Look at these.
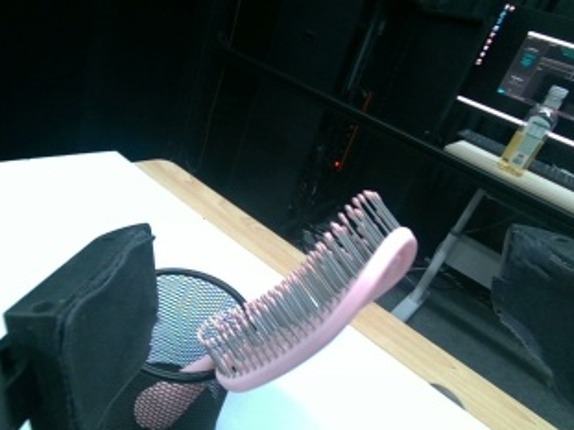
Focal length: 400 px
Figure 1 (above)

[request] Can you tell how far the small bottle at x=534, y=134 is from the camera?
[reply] 108.6 cm
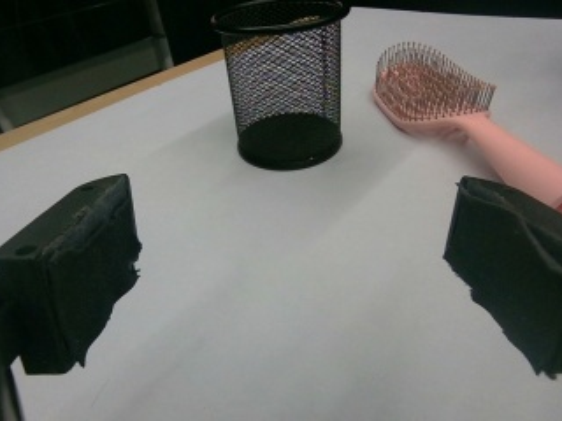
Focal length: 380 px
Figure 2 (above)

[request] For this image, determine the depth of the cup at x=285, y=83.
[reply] 24.2 cm
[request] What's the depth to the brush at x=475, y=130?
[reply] 25.9 cm
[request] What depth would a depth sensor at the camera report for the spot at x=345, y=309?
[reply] 18.3 cm
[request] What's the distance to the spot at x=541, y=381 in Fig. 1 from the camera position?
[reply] 163.9 cm
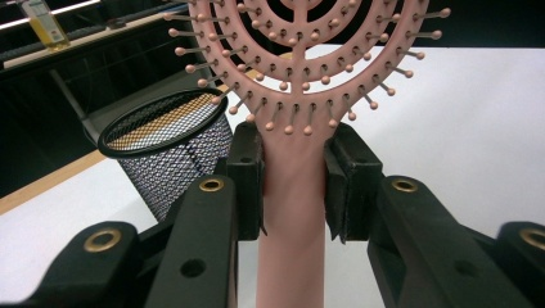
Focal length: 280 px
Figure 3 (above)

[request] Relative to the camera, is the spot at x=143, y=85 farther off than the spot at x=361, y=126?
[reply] yes
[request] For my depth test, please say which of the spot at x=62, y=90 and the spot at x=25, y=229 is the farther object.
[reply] the spot at x=62, y=90
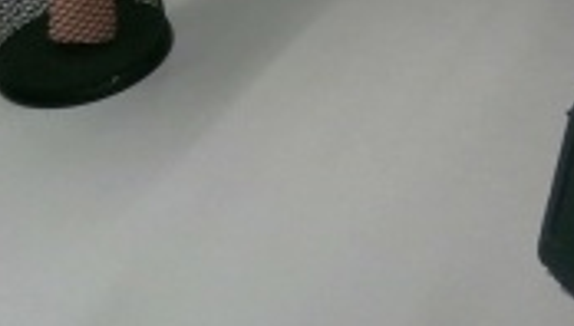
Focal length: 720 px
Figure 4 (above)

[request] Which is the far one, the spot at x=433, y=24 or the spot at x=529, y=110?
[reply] the spot at x=433, y=24
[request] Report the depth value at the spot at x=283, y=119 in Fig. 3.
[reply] 8.9 cm
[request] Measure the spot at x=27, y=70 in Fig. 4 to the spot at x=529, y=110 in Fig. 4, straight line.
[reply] 19.1 cm
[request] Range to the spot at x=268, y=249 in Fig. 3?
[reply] 9.6 cm
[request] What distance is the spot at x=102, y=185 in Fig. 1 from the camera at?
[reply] 51.2 cm
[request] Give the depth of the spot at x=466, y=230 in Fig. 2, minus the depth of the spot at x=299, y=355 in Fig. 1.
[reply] -5.8 cm
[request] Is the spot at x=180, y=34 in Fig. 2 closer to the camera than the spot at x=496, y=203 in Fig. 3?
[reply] no
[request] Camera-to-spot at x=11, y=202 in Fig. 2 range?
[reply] 27.8 cm
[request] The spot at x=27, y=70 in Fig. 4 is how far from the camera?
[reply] 28.6 cm
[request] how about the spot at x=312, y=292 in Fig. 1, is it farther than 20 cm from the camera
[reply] no
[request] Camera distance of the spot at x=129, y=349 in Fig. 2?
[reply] 17.3 cm
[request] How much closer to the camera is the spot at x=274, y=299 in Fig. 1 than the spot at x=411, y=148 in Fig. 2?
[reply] 12.1 cm
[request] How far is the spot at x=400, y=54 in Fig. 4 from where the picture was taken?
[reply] 29.3 cm
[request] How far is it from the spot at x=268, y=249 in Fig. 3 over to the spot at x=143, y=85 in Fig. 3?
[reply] 184.7 cm
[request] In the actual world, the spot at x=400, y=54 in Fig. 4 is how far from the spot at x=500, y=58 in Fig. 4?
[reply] 3.6 cm
